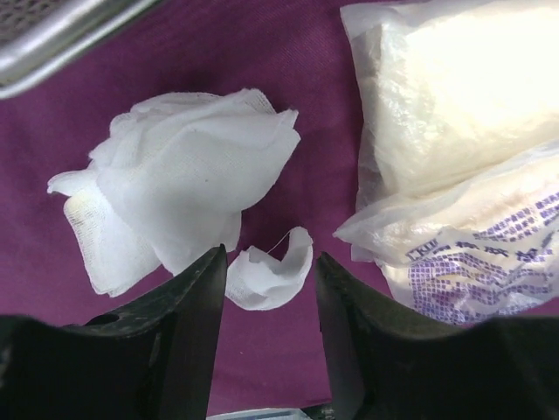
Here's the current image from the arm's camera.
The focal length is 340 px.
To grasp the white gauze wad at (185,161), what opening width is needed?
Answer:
60 mm
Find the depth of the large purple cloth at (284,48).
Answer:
115 mm
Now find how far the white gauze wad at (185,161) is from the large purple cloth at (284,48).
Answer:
51 mm
